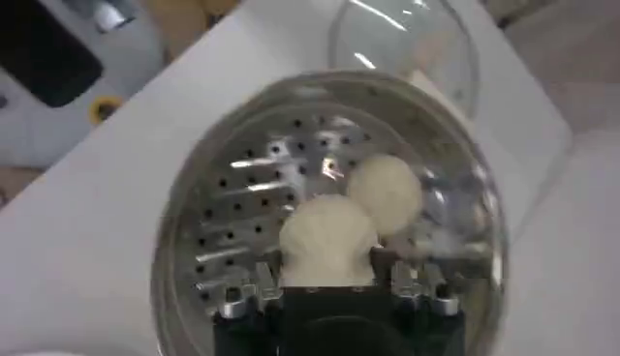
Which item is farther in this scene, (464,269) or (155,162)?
(155,162)

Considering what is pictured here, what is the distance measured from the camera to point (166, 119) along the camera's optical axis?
1.319ft

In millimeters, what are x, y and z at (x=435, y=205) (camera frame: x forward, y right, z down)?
(334, 131, 24)

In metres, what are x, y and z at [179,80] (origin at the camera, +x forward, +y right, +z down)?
(0.411, -0.173, -0.133)

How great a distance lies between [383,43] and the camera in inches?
20.35

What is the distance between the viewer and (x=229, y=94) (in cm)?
43.2

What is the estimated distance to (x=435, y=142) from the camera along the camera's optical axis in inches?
11.89

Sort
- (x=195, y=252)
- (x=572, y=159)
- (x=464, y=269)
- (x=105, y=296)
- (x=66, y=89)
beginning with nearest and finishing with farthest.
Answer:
(x=195, y=252), (x=464, y=269), (x=105, y=296), (x=572, y=159), (x=66, y=89)

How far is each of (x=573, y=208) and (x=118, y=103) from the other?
3.388ft

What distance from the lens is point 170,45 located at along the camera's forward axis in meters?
1.020

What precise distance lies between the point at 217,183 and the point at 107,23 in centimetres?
83.5

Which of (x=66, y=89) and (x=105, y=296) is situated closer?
(x=105, y=296)

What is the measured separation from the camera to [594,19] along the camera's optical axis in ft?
3.116

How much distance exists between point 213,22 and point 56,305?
3.279 ft

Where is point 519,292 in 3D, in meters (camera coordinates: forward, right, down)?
(0.499, 0.332, 0.176)

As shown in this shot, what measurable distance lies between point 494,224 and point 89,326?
449 millimetres

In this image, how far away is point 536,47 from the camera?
109.3 centimetres

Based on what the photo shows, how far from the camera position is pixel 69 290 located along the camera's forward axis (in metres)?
0.355

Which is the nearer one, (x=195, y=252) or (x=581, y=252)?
(x=195, y=252)

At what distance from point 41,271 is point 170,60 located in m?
0.798

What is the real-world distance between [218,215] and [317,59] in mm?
311

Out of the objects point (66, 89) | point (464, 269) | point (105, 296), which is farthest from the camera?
point (66, 89)

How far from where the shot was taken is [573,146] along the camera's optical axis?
25.18 inches
